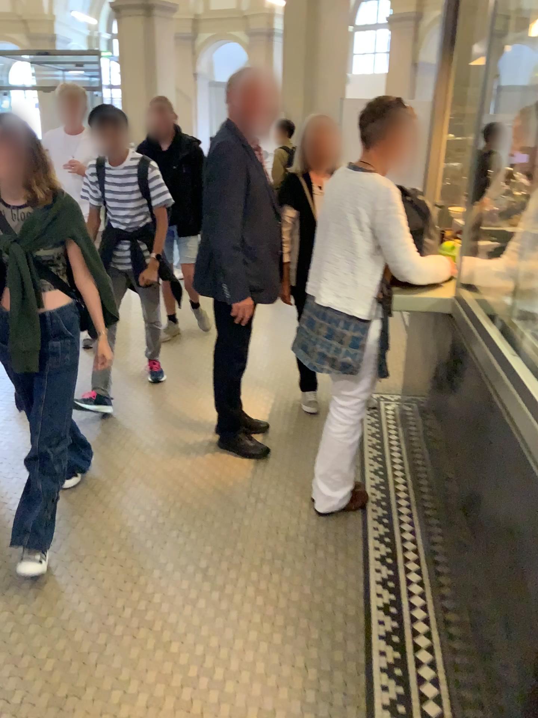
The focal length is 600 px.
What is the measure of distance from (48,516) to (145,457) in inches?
34.9

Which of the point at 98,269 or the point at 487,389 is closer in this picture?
the point at 487,389

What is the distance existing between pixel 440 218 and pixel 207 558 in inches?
61.4

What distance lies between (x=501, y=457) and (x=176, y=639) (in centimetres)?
121

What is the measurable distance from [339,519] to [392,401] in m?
1.20

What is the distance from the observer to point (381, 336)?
221cm

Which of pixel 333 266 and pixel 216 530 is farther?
pixel 216 530

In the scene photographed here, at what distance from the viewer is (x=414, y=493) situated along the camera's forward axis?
2.70m

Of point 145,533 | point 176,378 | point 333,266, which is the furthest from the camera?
point 176,378

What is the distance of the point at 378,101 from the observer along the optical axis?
2037mm

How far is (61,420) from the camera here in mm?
2225

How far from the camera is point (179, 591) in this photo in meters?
2.10

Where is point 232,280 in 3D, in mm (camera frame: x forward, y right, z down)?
(2553, -161, -327)

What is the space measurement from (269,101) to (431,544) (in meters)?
1.93

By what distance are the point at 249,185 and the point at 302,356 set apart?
0.79m

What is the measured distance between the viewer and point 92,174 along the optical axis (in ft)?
11.0

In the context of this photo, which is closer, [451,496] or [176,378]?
[451,496]

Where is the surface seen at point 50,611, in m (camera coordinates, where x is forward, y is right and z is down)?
(2.01, -0.74, 0.86)

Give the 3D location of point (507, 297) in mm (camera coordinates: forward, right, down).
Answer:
(2016, 801, -201)

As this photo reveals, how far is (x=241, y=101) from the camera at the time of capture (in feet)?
8.22

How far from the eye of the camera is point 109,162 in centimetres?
323

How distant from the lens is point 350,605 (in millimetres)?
2053

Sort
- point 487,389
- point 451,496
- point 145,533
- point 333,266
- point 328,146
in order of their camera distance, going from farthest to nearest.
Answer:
point 328,146
point 145,533
point 333,266
point 451,496
point 487,389
